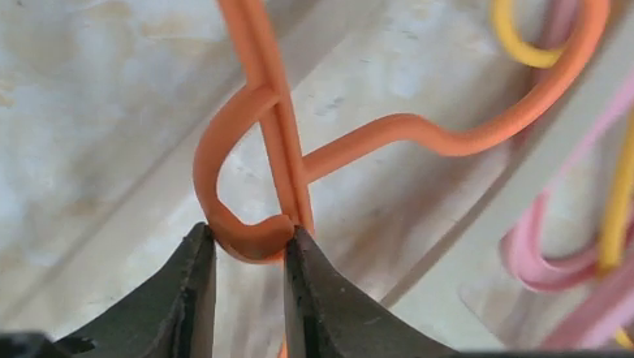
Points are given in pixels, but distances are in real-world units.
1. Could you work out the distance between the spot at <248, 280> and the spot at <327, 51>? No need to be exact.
10 cm
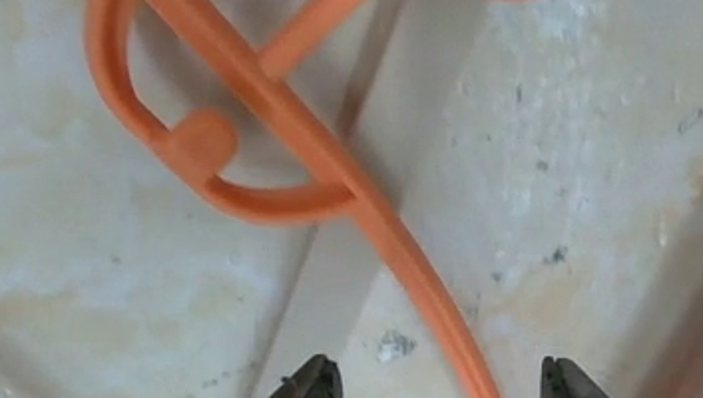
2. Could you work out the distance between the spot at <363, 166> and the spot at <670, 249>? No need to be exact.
8 cm
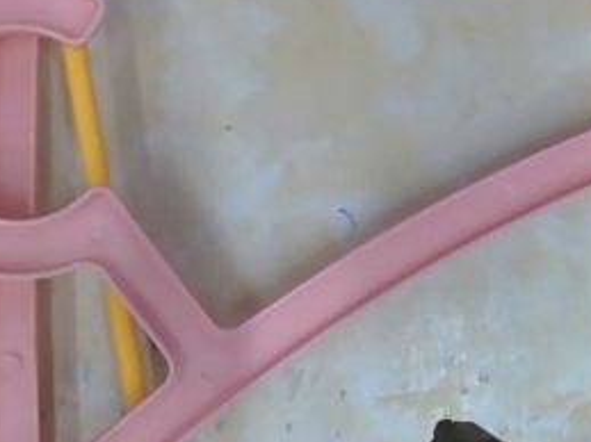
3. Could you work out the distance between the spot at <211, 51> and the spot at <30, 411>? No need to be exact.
11 cm
